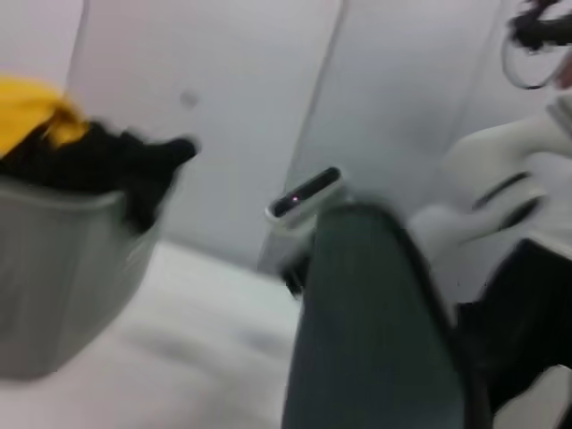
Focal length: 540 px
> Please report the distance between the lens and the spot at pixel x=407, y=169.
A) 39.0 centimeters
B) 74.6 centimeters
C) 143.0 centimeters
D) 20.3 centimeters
C
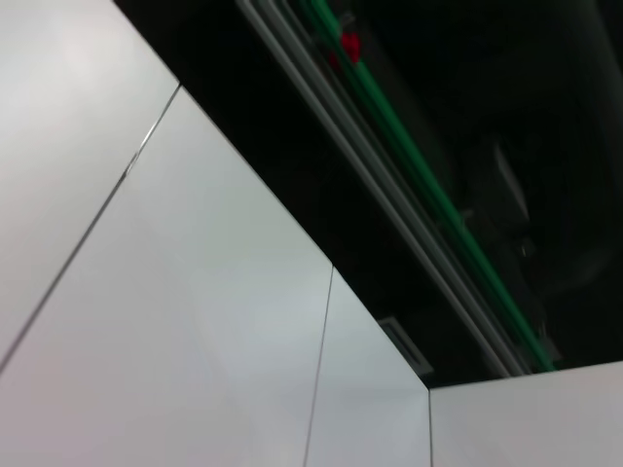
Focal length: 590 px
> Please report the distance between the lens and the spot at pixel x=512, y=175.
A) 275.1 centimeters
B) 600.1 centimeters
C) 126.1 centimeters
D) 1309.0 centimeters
A
